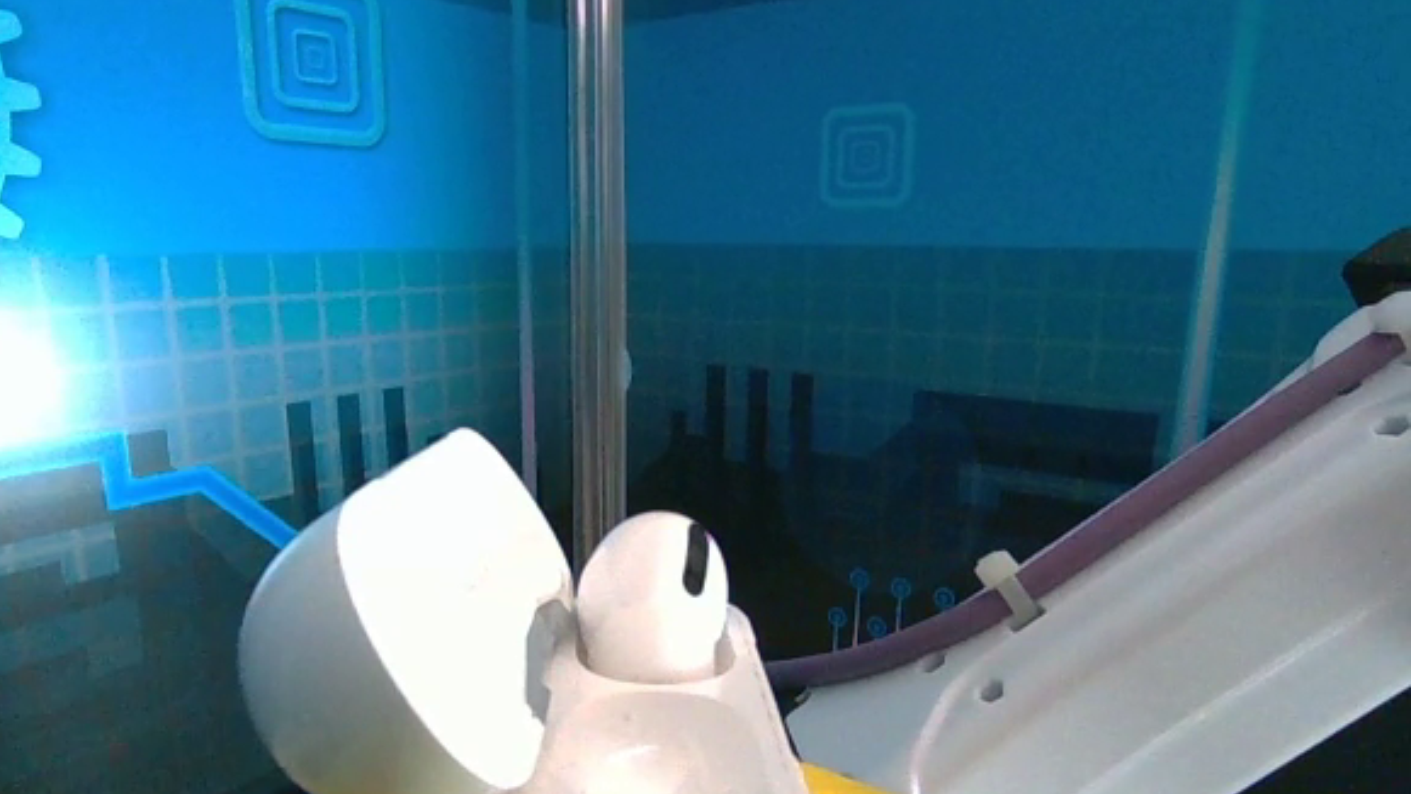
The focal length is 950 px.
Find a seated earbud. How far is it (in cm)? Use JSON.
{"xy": [652, 593], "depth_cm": 8.3}
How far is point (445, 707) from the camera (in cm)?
6.1
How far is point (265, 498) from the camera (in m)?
0.67
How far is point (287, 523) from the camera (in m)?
0.69
